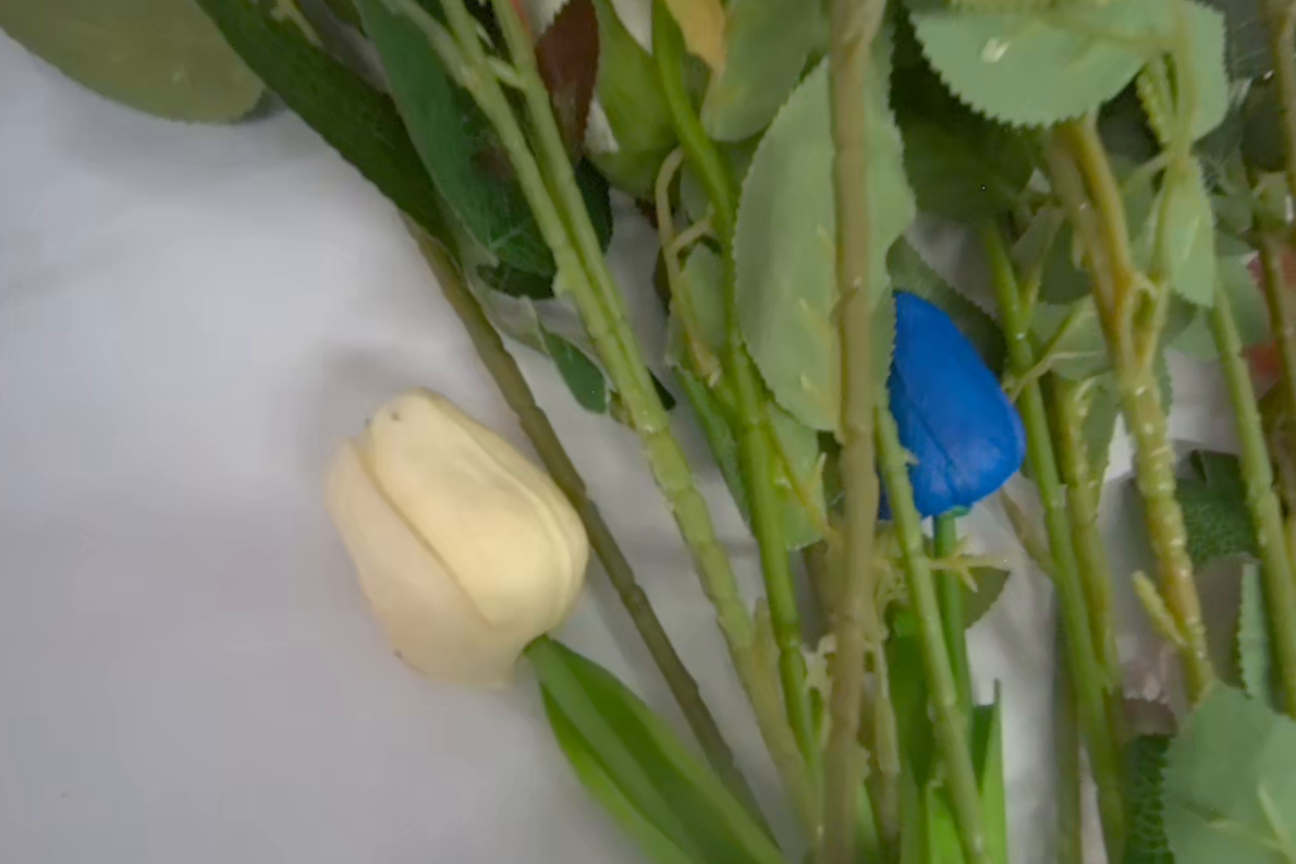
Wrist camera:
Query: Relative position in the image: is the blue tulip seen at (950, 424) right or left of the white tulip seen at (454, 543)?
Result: right
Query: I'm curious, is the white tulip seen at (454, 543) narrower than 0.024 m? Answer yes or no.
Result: no
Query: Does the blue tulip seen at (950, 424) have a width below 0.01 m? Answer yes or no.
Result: no
